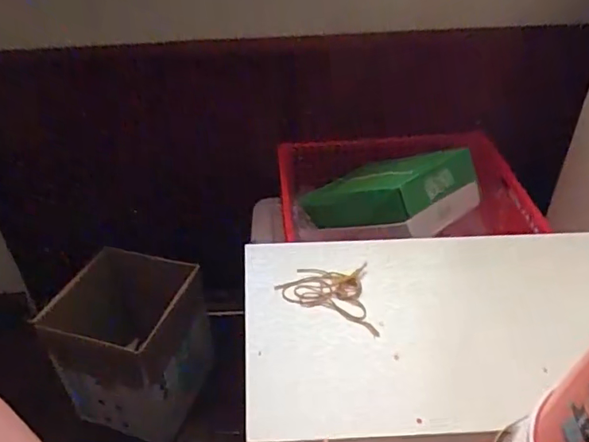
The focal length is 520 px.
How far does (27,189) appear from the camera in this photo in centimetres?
114.8

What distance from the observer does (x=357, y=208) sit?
2.961 feet

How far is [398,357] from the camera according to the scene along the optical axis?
1.842 feet

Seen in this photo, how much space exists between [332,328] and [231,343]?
2.020 feet

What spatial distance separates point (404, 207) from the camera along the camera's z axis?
868 mm

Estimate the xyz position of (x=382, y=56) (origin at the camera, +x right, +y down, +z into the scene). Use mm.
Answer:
(176, -329, 1049)

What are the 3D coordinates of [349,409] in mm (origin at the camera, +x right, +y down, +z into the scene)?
(53, 182, 504)

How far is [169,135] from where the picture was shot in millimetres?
1086

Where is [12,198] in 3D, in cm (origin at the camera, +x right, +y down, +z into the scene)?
(-64.5, -5.2, 116.9)

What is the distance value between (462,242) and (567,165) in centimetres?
61.7

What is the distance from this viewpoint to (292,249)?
0.68 meters

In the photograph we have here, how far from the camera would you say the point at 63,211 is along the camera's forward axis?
1.18 m

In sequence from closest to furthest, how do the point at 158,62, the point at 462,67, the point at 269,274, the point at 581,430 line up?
the point at 581,430 < the point at 269,274 < the point at 158,62 < the point at 462,67

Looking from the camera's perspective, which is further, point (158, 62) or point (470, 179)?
point (470, 179)

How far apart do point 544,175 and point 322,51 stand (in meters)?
0.62

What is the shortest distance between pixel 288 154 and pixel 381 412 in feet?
2.36

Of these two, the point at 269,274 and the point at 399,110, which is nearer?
the point at 269,274

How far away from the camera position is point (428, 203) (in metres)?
0.88

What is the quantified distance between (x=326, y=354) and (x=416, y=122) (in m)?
0.82

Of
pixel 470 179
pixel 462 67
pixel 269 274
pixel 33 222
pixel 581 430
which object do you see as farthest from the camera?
pixel 33 222

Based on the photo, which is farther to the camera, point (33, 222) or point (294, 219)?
point (33, 222)

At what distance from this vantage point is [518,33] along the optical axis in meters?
1.04

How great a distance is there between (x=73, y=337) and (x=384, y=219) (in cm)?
64.9
